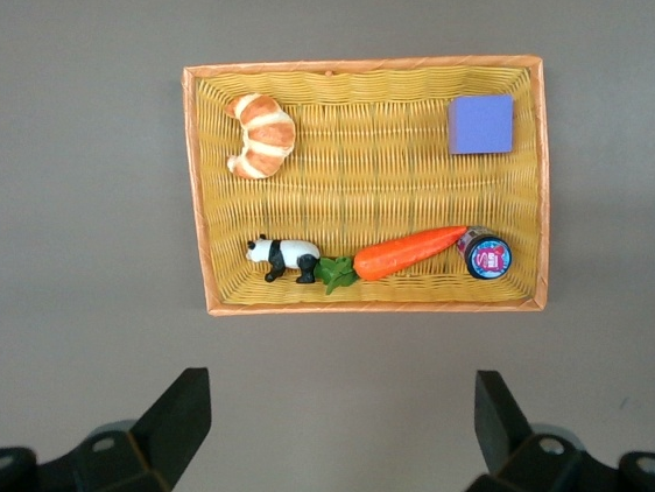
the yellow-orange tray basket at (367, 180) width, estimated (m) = 0.274
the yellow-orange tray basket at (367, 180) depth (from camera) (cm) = 56.0
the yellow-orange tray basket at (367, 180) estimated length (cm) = 39.5
